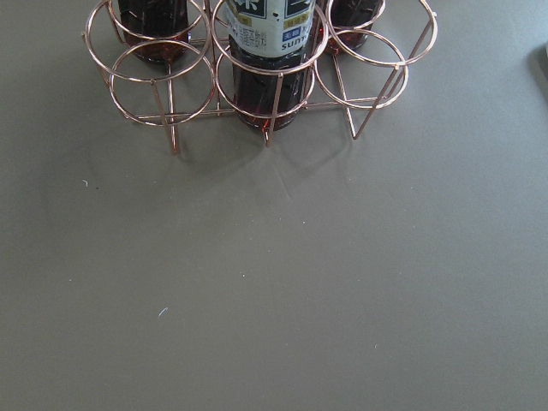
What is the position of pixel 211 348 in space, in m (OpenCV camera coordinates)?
(-0.051, 0.115, 0.327)

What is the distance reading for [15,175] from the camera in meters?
0.355

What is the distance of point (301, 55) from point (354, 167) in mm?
129

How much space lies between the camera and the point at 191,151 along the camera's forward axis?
381 millimetres

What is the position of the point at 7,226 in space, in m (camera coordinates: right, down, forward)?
(-0.229, 0.016, 0.340)

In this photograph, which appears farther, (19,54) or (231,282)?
(19,54)

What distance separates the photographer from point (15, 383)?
0.303 metres

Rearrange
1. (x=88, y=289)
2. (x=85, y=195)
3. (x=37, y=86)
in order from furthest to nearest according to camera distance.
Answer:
(x=37, y=86) > (x=85, y=195) > (x=88, y=289)

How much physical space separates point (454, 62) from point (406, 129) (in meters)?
0.113

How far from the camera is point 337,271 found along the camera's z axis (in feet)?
1.177

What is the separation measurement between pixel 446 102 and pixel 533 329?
241 millimetres

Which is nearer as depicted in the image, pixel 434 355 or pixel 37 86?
pixel 434 355

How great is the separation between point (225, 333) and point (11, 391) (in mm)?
166

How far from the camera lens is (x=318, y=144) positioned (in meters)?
0.398

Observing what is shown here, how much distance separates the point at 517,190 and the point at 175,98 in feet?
1.178

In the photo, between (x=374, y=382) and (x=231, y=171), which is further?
(x=231, y=171)

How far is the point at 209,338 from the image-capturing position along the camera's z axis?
329 mm

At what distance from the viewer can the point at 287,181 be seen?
15.02 inches

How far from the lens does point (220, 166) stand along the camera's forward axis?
0.379 m

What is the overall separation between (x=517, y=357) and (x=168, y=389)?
0.990 ft

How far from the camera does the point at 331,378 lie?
329 millimetres

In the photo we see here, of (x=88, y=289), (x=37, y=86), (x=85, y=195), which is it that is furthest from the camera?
(x=37, y=86)

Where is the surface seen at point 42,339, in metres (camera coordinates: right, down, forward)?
(-0.184, 0.105, 0.315)
